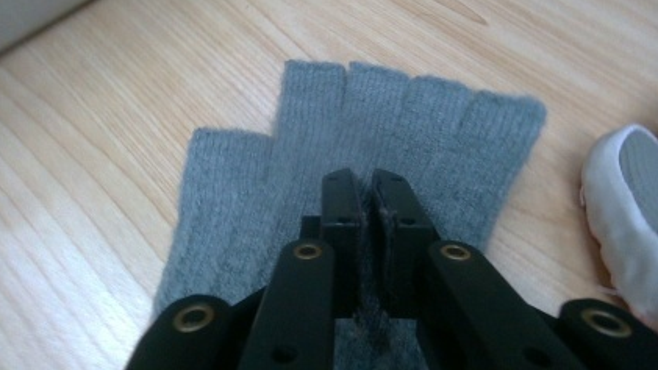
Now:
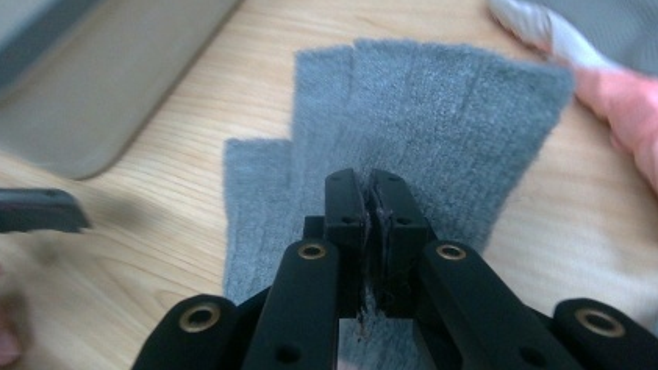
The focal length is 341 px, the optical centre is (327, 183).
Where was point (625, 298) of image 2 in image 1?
out of view
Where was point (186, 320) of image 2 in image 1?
on the gripper
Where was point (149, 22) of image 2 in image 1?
out of view
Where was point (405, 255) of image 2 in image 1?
on the gripper
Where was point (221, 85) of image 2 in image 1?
[86, 88]
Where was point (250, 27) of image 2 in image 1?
out of view
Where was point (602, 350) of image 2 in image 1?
on the gripper
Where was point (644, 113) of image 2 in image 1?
out of view
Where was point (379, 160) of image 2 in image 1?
moved
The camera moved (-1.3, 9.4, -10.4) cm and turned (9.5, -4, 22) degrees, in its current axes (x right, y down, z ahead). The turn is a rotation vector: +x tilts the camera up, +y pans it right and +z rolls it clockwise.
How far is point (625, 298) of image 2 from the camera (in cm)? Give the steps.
In image 1: out of view, so can't triangulate
Estimated depth ≈ 13.0 cm
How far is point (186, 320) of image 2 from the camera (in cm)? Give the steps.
In image 1: it moves with the camera, so can't triangulate
Estimated depth ≈ 5.7 cm
